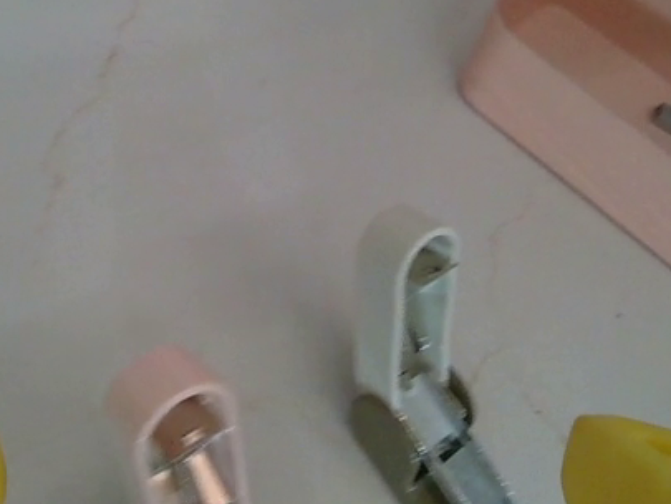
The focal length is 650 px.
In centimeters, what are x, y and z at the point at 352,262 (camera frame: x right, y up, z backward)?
(0.5, -0.4, -23.4)

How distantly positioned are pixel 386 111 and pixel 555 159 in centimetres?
7.4

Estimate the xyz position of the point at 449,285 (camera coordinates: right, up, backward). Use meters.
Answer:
(0.029, -0.009, -0.175)

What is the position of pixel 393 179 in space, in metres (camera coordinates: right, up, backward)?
(0.022, 0.029, -0.259)

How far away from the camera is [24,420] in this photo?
172mm

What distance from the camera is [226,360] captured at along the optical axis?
0.200m

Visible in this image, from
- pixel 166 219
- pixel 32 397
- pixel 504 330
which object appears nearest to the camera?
pixel 32 397

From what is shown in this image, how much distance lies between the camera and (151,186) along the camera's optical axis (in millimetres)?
221

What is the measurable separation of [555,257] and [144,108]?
0.170 m

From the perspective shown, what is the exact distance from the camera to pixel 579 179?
283 mm

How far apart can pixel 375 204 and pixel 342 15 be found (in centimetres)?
10.6

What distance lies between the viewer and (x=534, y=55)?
254 mm

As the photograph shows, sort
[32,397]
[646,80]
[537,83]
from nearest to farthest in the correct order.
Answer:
[32,397], [537,83], [646,80]

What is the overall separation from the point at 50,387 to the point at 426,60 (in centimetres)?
21.6

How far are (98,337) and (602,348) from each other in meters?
0.179

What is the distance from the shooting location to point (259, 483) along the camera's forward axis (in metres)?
0.186

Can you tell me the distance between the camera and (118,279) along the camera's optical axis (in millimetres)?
201

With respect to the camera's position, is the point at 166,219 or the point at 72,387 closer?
the point at 72,387

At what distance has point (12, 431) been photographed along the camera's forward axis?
0.557 ft

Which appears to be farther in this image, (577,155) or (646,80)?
(646,80)

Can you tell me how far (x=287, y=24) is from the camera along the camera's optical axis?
285mm

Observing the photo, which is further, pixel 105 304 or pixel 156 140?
pixel 156 140

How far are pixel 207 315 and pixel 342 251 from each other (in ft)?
0.183
